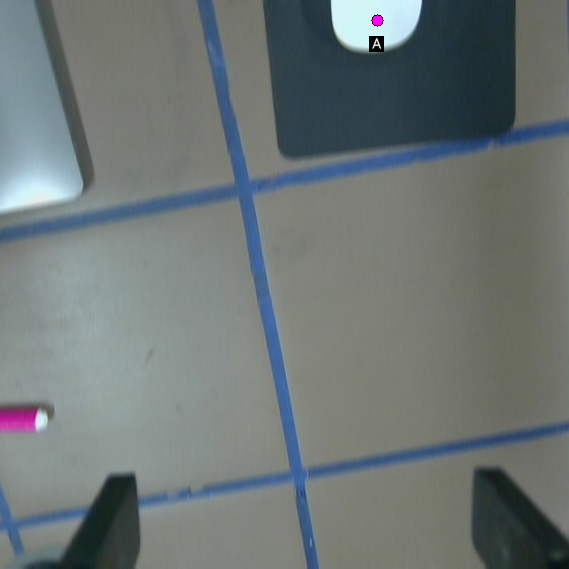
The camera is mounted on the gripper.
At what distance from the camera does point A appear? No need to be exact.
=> 35 cm.
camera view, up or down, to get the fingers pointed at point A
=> Up.
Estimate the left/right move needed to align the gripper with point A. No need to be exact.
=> Right 6 cm.
